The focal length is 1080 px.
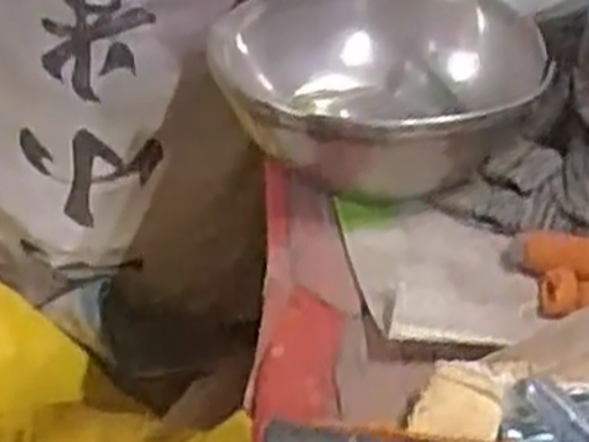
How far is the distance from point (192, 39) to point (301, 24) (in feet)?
1.368

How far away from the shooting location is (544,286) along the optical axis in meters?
0.451

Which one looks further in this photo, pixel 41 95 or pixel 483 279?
pixel 41 95

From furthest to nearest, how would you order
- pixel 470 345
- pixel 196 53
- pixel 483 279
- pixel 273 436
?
pixel 196 53, pixel 483 279, pixel 470 345, pixel 273 436

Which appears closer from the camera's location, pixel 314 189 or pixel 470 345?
pixel 470 345

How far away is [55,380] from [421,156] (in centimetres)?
54.6

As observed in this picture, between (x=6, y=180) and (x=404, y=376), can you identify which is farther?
(x=6, y=180)

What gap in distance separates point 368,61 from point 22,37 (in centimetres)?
45.3

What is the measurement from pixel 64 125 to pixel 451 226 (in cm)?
51.5

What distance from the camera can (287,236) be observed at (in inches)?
19.71

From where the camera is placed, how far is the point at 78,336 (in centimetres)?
96.9

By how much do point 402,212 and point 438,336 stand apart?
100 mm

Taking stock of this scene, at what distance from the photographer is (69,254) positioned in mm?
974

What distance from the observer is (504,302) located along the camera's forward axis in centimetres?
44.4

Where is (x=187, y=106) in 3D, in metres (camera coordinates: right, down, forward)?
(-0.094, -0.101, 0.967)

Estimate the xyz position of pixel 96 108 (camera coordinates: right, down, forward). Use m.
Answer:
(-0.163, -0.093, 0.906)

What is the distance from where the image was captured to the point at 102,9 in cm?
87.2

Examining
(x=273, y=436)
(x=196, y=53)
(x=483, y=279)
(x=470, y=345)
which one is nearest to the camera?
(x=273, y=436)

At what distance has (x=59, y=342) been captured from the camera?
94.1 centimetres

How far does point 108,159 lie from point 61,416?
233 mm

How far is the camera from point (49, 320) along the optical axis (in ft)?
3.104

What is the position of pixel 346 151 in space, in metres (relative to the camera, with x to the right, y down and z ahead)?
(0.023, -0.030, 0.470)

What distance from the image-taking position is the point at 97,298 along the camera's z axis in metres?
0.987
